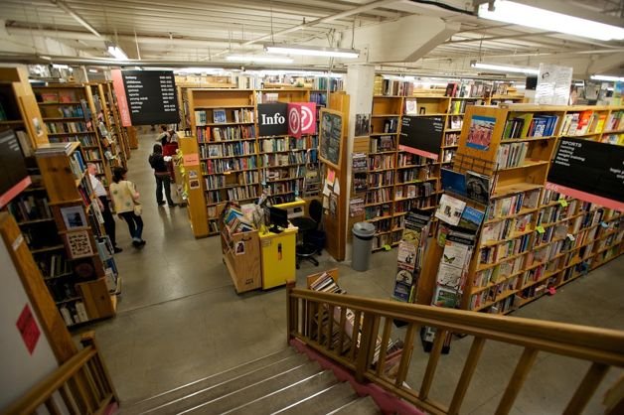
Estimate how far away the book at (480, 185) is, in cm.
345.7
